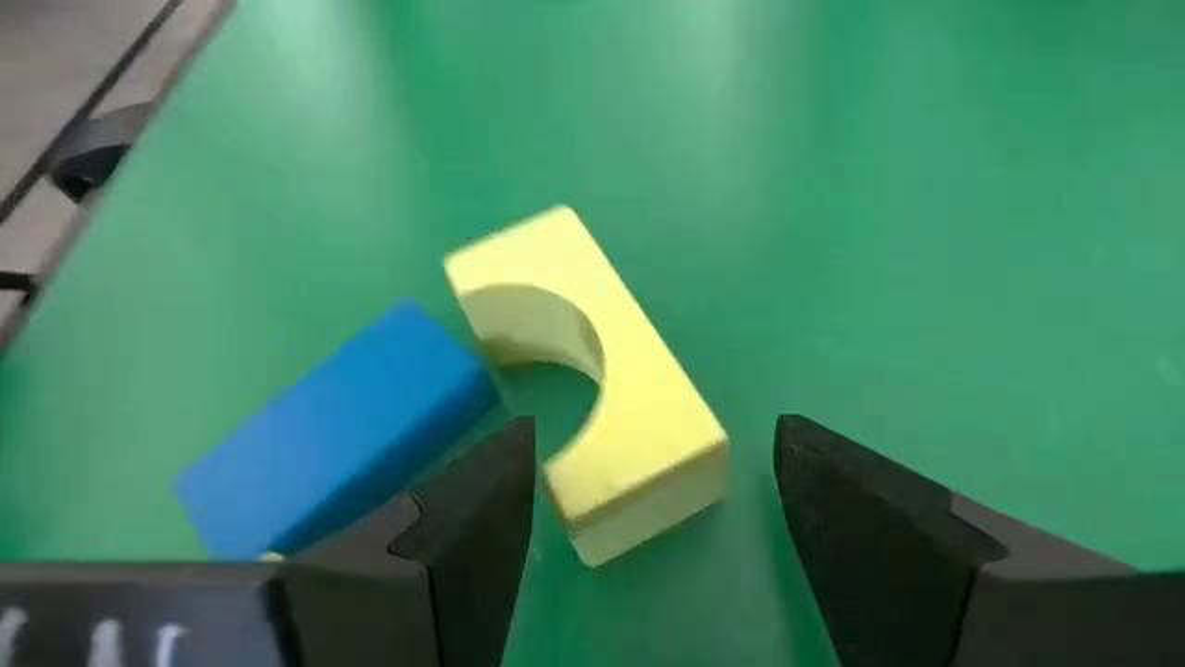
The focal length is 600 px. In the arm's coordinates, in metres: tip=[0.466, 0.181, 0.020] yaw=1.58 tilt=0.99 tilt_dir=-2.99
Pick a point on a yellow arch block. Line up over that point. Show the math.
Yellow arch block: at (639, 395)
Spot straight below the gripper: (652, 438)
Error right in the picture ≈ -0.001 m
Error up in the picture ≈ 0.003 m
Picture right, in the arm's axes = (cos(yaw), sin(yaw)) = (cos(1.58), sin(1.58)) = (-0.009, 1.000)
Picture up, in the arm's axes = (-sin(yaw), cos(yaw)) = (-1.000, -0.009)
Move = error right × picture right + error up × picture up = -0.001 × (-0.009, 1.000) + 0.003 × (-1.000, -0.009) = (-0.003, -0.001) m
Goal = tip + move = (0.466, 0.181) + (-0.003, -0.001) = (0.463, 0.180) m
Distance to move = √((-0.003)² + (-0.001)²) = 0.003 m
Lined up already (within 0.02 m)? 0.003 < 0.02, so yes
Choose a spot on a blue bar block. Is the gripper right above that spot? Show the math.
Blue bar block: at (330, 430)
Spot straight below the gripper: (652, 438)
Error right in the picture ≈ -0.066 m
Error up in the picture ≈ 0.007 m
Picture right, in the arm's axes = (cos(yaw), sin(yaw)) = (cos(1.58), sin(1.58)) = (-0.009, 1.000)
Picture up, in the arm's axes = (-sin(yaw), cos(yaw)) = (-1.000, -0.009)
Move = error right × picture right + error up × picture up = -0.066 × (-0.009, 1.000) + 0.007 × (-1.000, -0.009) = (-0.006, -0.066) m
Goal = tip + move = (0.466, 0.181) + (-0.006, -0.066) = (0.460, 0.115) m
Distance to move = √((-0.006)² + (-0.066)²) = 0.066 m
Lined up (within 0.02 m)? 0.066 ≥ 0.02, so no
